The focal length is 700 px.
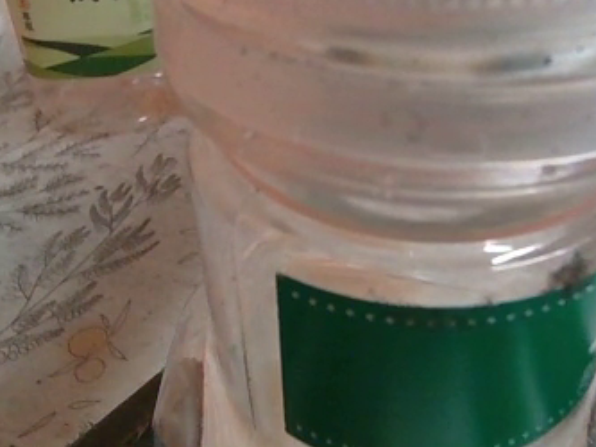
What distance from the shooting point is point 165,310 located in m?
0.228

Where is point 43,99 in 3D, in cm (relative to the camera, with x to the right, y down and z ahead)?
(-10.5, -5.3, 30.2)

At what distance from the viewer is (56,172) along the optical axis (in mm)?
285

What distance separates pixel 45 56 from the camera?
279 mm

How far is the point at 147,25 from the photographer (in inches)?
10.83

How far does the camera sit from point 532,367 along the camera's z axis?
60mm

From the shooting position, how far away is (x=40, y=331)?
22.3 centimetres

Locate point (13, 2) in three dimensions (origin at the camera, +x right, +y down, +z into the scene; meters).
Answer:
(-0.107, -0.084, 0.269)

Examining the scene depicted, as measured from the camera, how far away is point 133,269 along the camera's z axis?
0.796 ft

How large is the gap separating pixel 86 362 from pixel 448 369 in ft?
0.569

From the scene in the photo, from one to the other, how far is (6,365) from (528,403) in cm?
18.5

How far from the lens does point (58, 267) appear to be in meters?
0.244

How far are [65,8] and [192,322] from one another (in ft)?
0.426

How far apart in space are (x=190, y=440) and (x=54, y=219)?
7.44 inches

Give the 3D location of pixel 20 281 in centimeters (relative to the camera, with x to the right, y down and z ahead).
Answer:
(-8.9, 1.8, 24.0)

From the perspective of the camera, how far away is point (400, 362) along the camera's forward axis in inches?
2.31

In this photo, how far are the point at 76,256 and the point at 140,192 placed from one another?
0.038m
